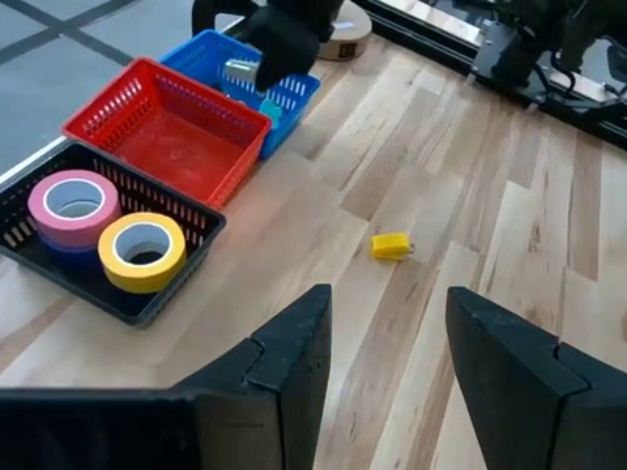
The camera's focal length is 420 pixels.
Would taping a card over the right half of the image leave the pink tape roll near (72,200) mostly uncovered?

yes

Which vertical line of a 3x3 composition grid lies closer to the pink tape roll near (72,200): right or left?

left

